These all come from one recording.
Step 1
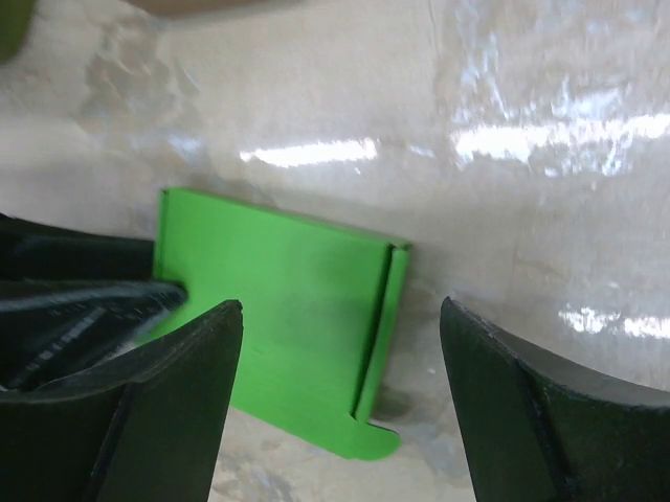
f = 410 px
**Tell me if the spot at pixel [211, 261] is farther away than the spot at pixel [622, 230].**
Yes

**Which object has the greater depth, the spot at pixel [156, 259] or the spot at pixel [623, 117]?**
The spot at pixel [156, 259]

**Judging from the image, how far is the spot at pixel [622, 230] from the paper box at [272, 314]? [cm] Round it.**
15 cm

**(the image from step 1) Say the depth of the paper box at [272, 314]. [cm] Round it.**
19 cm

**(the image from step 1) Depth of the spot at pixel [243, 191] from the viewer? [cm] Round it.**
22 cm

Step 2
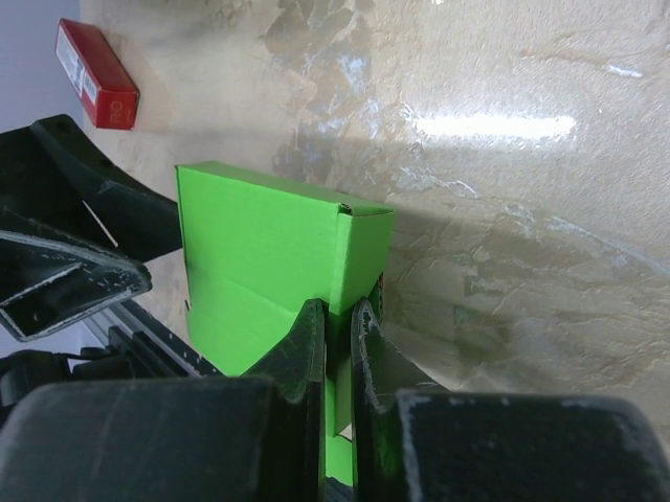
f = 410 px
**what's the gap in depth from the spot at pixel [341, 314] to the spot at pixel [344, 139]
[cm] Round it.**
10 cm

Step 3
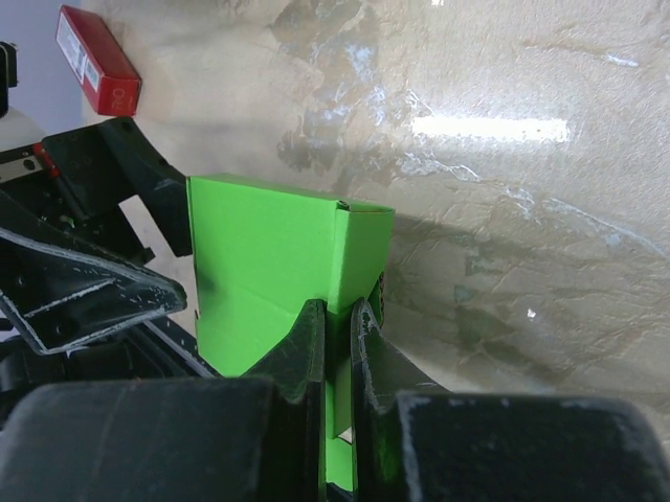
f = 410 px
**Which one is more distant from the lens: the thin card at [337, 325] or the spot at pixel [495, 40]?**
The spot at pixel [495, 40]

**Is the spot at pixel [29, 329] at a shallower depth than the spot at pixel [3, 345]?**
Yes

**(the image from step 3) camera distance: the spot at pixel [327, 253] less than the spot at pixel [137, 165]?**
Yes

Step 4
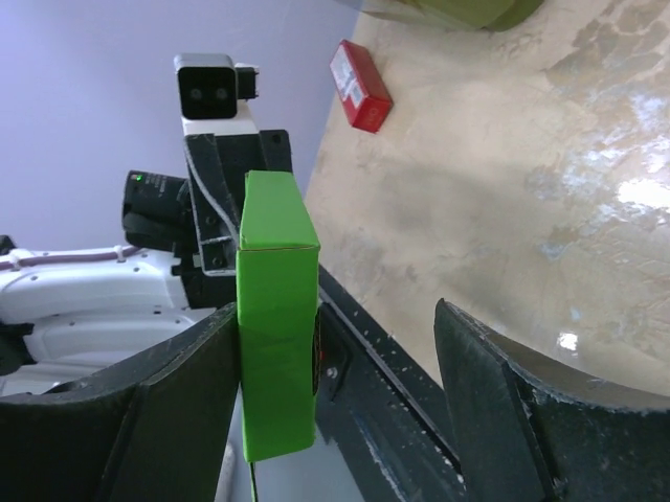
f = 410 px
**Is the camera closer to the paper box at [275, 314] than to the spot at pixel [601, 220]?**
Yes

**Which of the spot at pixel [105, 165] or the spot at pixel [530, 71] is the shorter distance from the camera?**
The spot at pixel [530, 71]

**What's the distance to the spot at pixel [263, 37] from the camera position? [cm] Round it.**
69 cm

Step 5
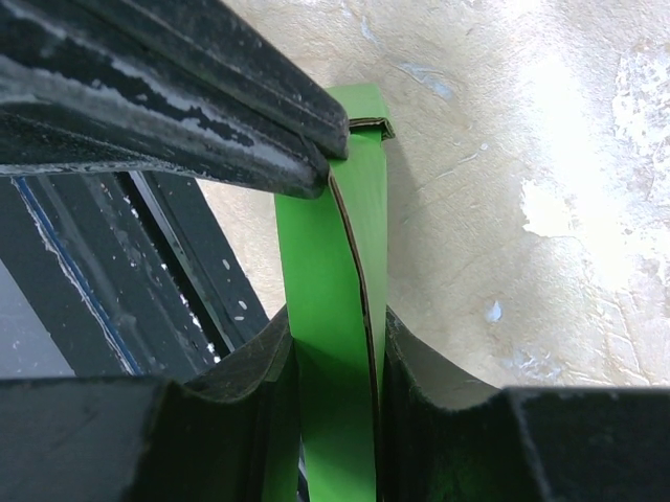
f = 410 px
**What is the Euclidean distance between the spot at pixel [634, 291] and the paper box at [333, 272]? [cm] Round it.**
14 cm

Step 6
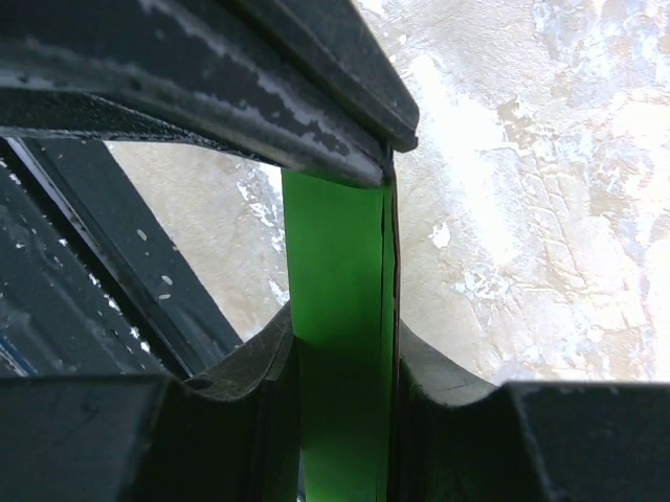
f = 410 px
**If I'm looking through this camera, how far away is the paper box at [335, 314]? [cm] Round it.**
10 cm

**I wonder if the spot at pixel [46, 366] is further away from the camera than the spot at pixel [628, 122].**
Yes

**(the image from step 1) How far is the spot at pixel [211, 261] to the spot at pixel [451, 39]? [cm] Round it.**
15 cm

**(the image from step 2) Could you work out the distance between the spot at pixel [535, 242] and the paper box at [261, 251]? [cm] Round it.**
11 cm

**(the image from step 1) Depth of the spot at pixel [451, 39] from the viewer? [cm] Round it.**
17 cm

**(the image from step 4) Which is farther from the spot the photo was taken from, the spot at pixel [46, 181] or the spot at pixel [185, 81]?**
The spot at pixel [46, 181]

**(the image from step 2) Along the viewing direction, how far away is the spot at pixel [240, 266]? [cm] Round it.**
18 cm

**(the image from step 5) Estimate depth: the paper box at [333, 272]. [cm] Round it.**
9 cm

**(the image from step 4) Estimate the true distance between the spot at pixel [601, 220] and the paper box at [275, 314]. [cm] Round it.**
22 cm

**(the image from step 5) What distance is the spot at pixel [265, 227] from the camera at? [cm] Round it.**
20 cm

